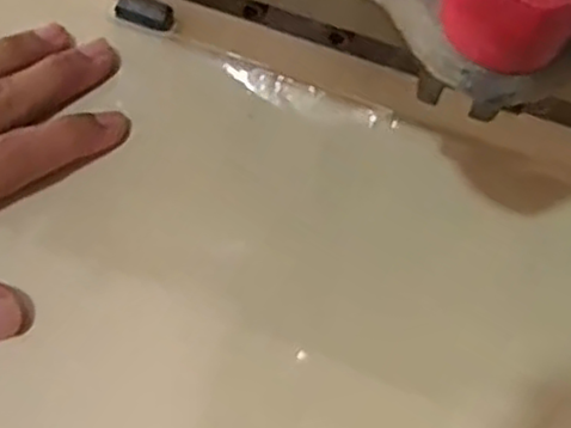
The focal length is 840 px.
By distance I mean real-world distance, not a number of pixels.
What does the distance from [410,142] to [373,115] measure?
19 mm

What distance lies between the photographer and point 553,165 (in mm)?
336

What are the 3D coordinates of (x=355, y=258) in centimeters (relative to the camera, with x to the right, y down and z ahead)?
(2.6, 1.6, 31.8)

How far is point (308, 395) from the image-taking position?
1.005ft

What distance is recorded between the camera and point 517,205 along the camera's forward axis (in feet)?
1.073

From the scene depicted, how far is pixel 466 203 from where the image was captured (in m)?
0.325

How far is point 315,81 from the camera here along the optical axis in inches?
13.70

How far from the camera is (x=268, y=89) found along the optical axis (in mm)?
332

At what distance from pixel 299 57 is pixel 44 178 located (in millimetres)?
119

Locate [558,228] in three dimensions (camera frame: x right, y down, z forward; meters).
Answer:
(0.102, 0.005, 0.324)

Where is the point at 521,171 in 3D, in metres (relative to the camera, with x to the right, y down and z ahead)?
(0.092, -0.017, 0.334)

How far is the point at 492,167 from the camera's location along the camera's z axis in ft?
1.092

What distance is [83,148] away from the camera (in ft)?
1.021

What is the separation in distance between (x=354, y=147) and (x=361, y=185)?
16 mm

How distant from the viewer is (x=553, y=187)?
0.332 metres
